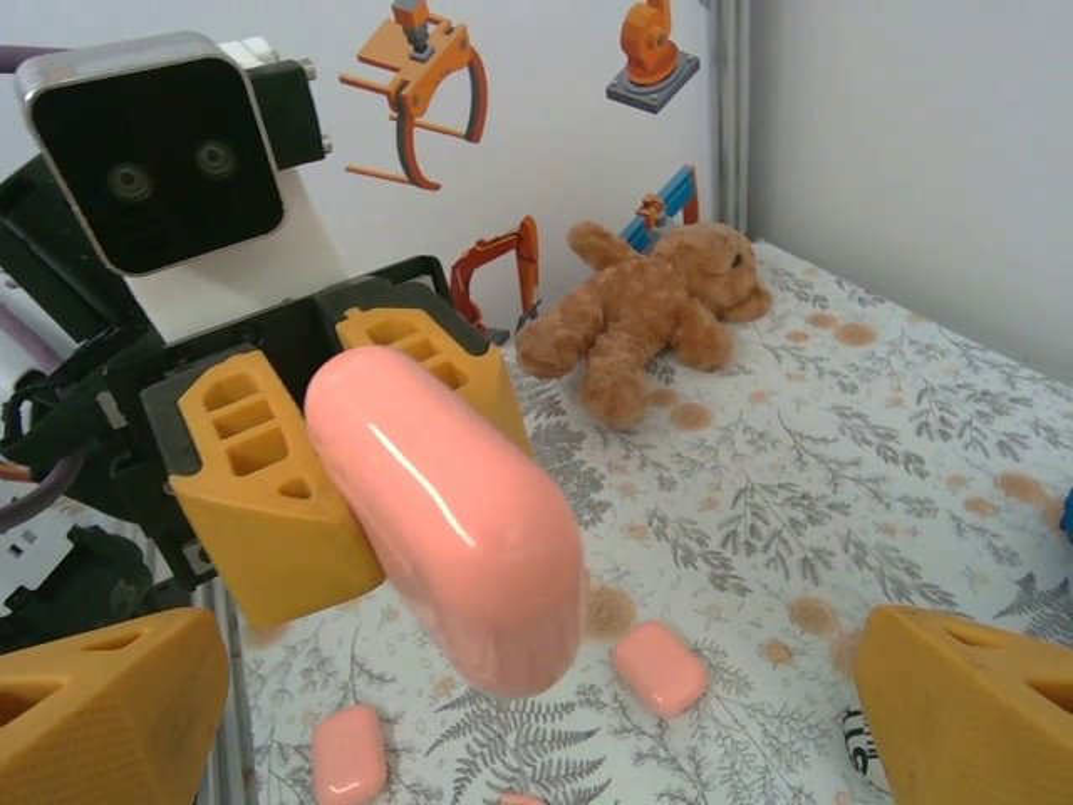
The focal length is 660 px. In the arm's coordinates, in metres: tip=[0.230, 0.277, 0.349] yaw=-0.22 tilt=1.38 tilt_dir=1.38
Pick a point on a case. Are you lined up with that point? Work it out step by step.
Case: pixel (448, 514)
Going straight down, the gripper lands at: (542, 641)
Error right in the picture ≈ -0.010 m
Error up in the picture ≈ 0.007 m
Picture right, in the arm's axes = (cos(yaw), sin(yaw)) = (cos(-0.22), sin(-0.22)) = (0.976, -0.218)
Picture up, in the arm's axes = (-sin(yaw), cos(yaw)) = (0.218, 0.976)
Move = error right × picture right + error up × picture up = -0.010 × (0.976, -0.218) + 0.007 × (0.218, 0.976) = (-0.008, 0.009) m
Goal = tip + move = (0.230, 0.277) + (-0.008, 0.009) = (0.222, 0.286) m
Length of the move = √((-0.008)² + 0.009²) = 0.012 m
Lined up (within 0.02 m)? 0.012 < 0.02, so yes
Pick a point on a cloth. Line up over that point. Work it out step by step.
Cloth: pixel (768, 708)
Going straight down, the gripper lands at: (542, 641)
Error right in the picture ≈ 0.085 m
Error up in the picture ≈ 0.154 m, ignoring height (the point only appears below the landing spot because of the viewpoint)
Picture right, in the arm's axes = (cos(yaw), sin(yaw)) = (cos(-0.22), sin(-0.22)) = (0.976, -0.218)
Picture up, in the arm's axes = (-sin(yaw), cos(yaw)) = (0.218, 0.976)
Move = error right × picture right + error up × picture up = 0.085 × (0.976, -0.218) + 0.154 × (0.218, 0.976) = (0.117, 0.132) m
Goal = tip + move = (0.230, 0.277) + (0.117, 0.132) = (0.347, 0.409) m
Length of the move = √(0.117² + 0.132²) = 0.176 m
Lined up before the move (within 0.02 m)? 0.176 ≥ 0.02, so no
